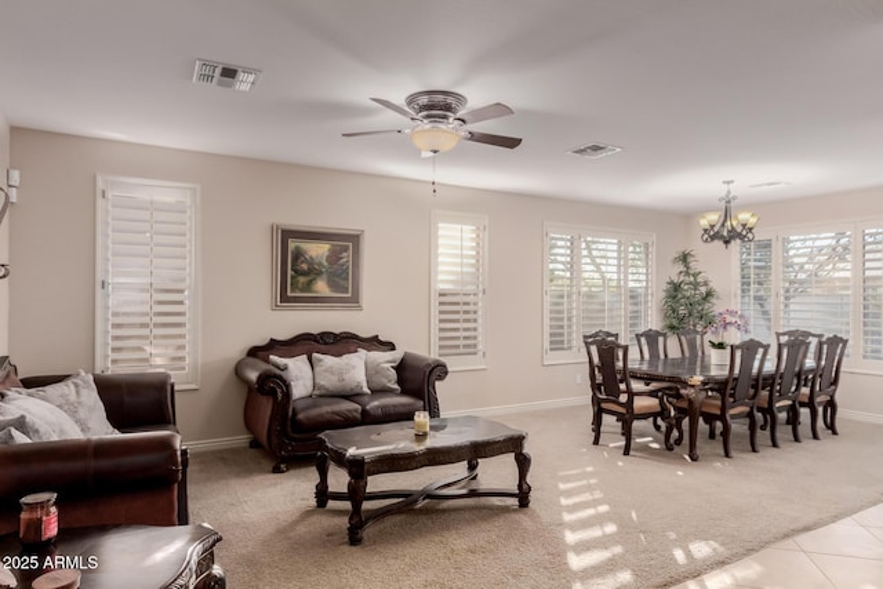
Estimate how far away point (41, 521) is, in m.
1.70
